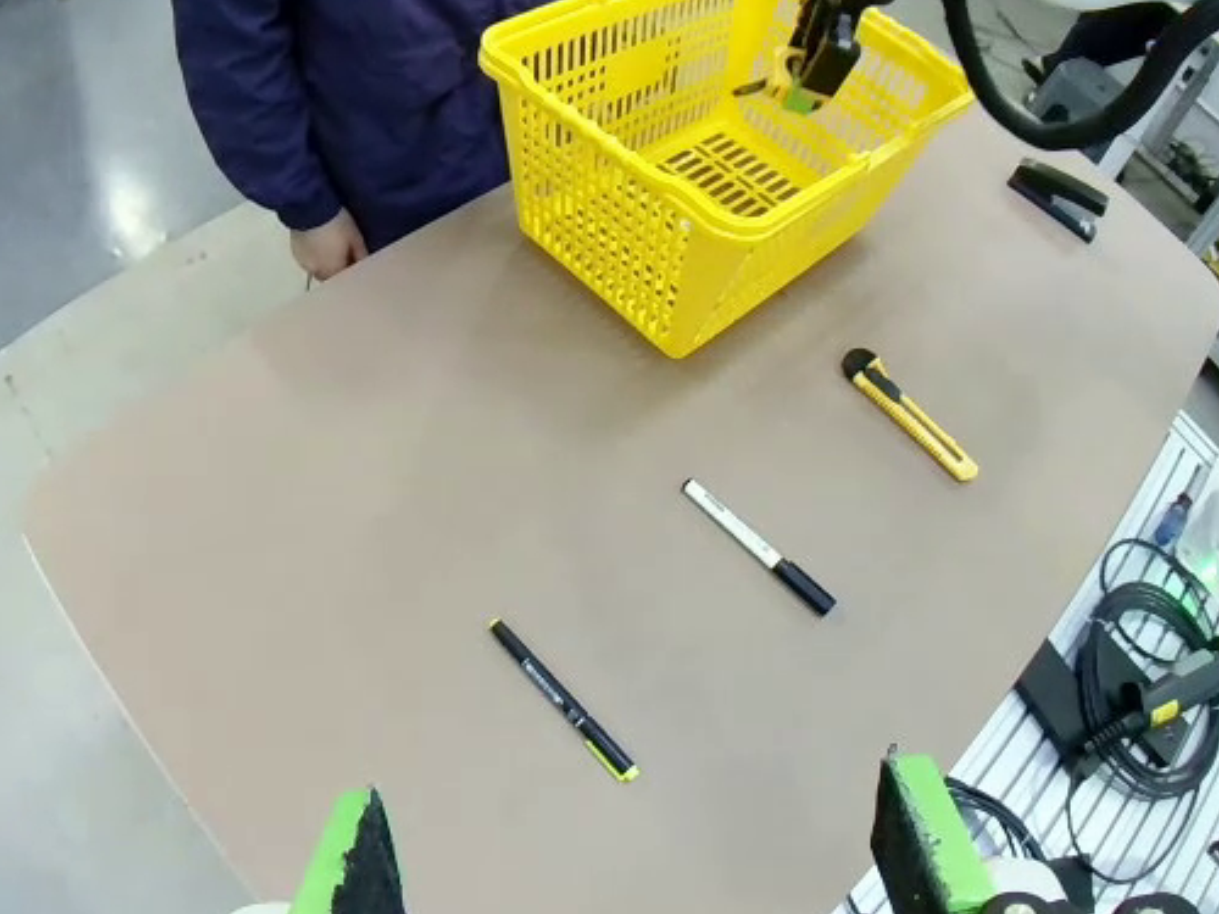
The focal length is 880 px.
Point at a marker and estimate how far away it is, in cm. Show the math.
Pixel: (542, 678)
Opposite edges: (495, 622), (631, 778)
Size in pixels = √((631 - 495)² + (778 - 622)²) = 207 px
Real size ≈ 13.2 cm
Distance from the camera = focal length × real size / size in pixels = 880 × 13.2 / 207 = 56.1 cm
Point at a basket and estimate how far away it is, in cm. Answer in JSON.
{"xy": [678, 191], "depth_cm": 50.4}
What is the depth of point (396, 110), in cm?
77.3
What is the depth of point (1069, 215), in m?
0.843
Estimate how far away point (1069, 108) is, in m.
2.121
